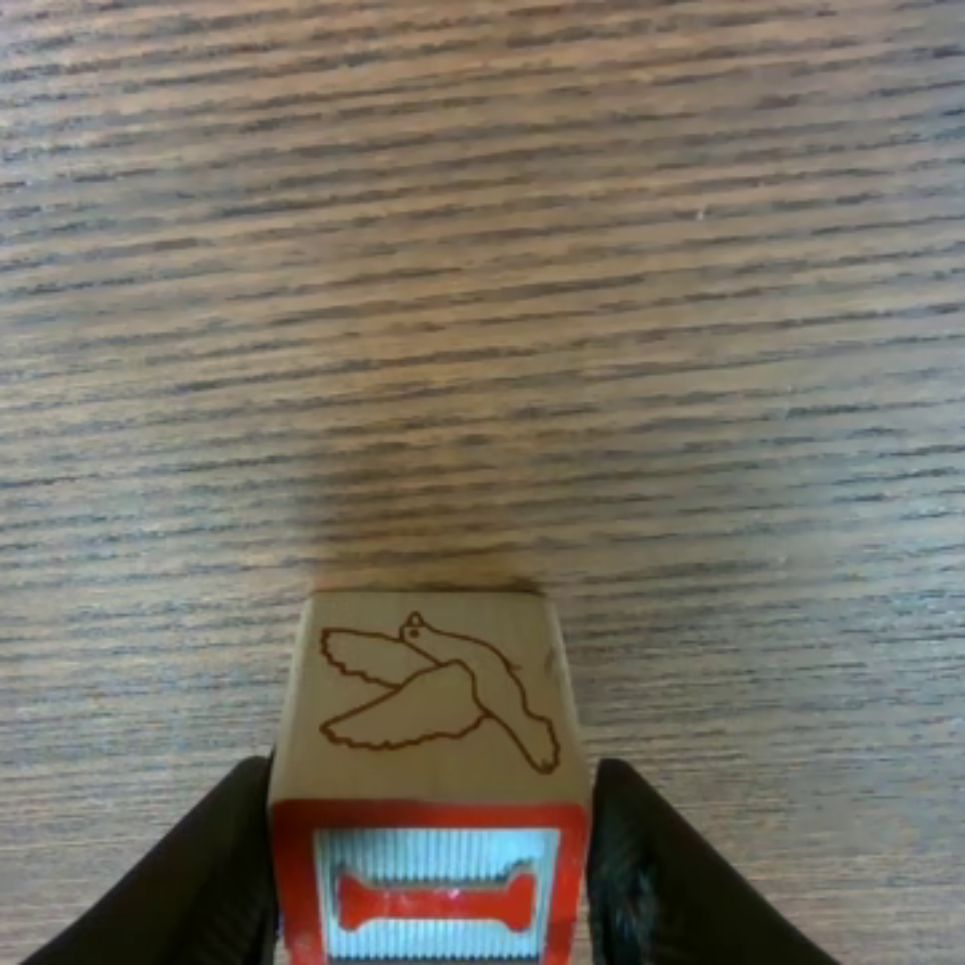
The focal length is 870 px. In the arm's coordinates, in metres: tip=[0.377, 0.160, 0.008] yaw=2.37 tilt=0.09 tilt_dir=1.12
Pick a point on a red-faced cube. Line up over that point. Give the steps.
Red-faced cube: pixel (424, 703)
Going straight down, the gripper lands at: (435, 799)
Offset right in the picture ≈ -0.001 m
Offset up in the picture ≈ 0.015 m
Picture right, in the arm's axes = (cos(yaw), sin(yaw)) = (cos(2.37), sin(2.37)) = (-0.717, 0.697)
Picture up, in the arm's axes = (-sin(yaw), cos(yaw)) = (-0.697, -0.717)
Move = offset right × picture right + offset up × picture up = -0.001 × (-0.717, 0.697) + 0.015 × (-0.697, -0.717) = (-0.010, -0.011) m
New position = tip + move = (0.377, 0.160) + (-0.010, -0.011) = (0.367, 0.149) m
Length of the move = √((-0.010)² + (-0.011)²) = 0.015 m
Already lined up (within 0.02 m)? 0.015 < 0.02, so yes
